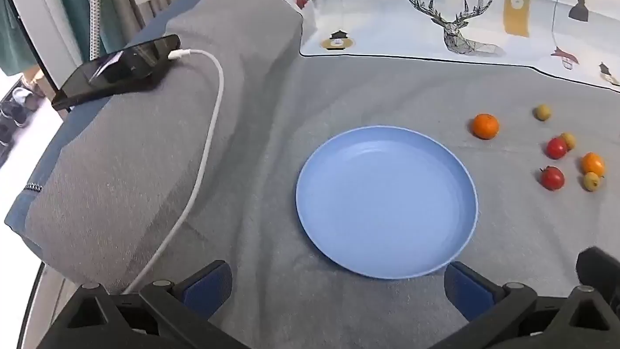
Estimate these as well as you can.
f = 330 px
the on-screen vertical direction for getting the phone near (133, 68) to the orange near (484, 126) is down
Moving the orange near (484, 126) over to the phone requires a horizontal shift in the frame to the left.
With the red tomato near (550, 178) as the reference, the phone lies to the left in the picture.
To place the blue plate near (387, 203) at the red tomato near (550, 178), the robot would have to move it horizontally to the right in the image.
